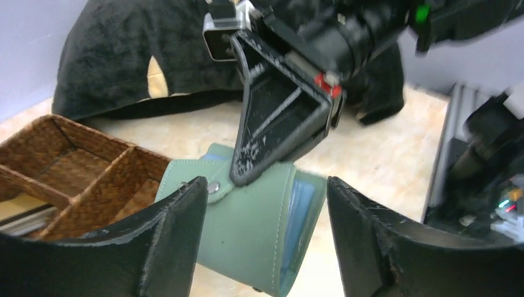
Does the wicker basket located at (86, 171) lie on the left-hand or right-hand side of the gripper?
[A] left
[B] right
A
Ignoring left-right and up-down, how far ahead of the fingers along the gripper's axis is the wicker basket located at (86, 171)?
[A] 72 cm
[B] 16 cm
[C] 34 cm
B
